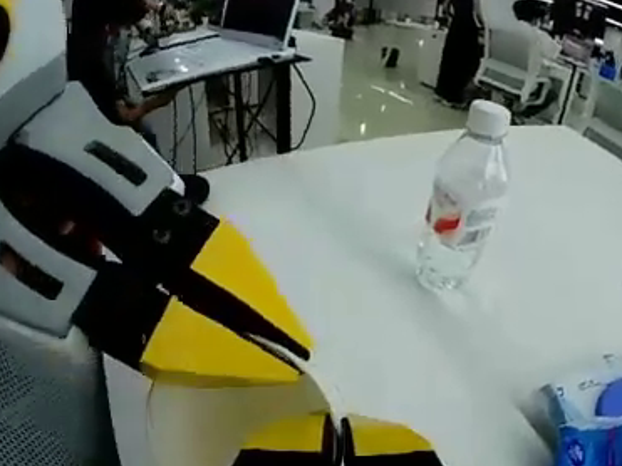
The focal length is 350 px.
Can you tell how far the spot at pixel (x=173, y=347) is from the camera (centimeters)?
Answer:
Maybe 8.7 cm.
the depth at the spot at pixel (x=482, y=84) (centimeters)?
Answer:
Roughly 253.4 cm from the viewpoint.
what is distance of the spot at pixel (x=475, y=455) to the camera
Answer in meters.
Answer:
About 0.192 m from the camera.
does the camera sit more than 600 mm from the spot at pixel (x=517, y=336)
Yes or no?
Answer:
No
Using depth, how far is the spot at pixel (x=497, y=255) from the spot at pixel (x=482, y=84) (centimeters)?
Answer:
278.9 cm or so.
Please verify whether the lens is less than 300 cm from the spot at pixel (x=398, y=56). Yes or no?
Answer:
No
